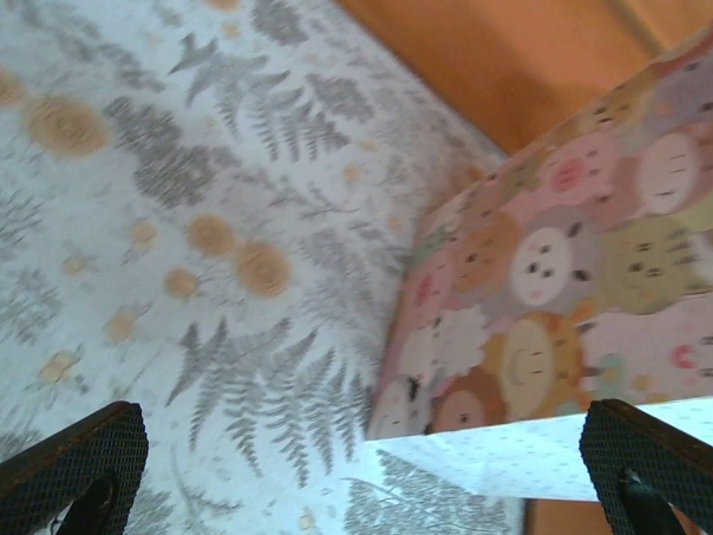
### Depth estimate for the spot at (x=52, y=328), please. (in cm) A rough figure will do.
23 cm, roughly.

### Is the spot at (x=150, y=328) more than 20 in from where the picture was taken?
No

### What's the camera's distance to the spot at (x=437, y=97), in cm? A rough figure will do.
Around 53 cm.

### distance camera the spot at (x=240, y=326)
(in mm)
The spot at (x=240, y=326) sits about 292 mm away.

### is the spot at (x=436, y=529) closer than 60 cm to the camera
Yes

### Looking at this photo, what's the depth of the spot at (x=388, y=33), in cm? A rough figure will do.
53 cm.

